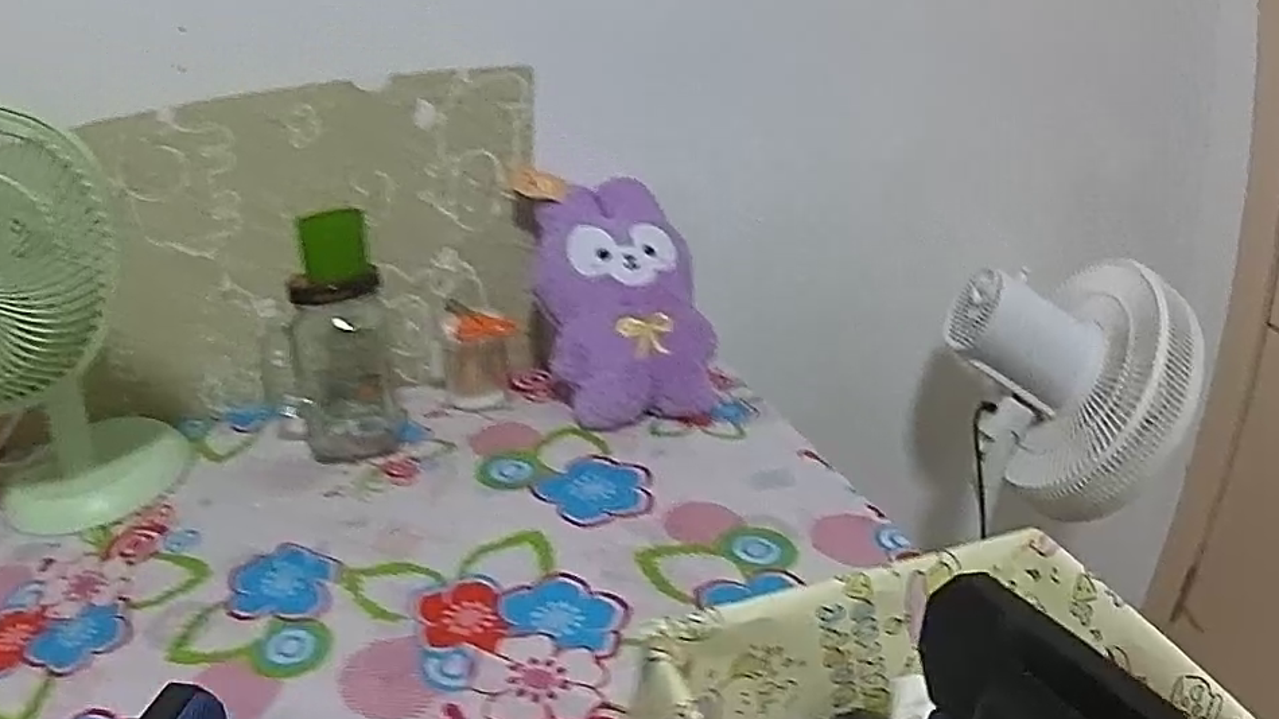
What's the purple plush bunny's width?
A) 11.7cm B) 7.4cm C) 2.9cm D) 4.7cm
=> A
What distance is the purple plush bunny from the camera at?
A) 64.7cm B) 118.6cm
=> A
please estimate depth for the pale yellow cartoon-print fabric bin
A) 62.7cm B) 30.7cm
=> B
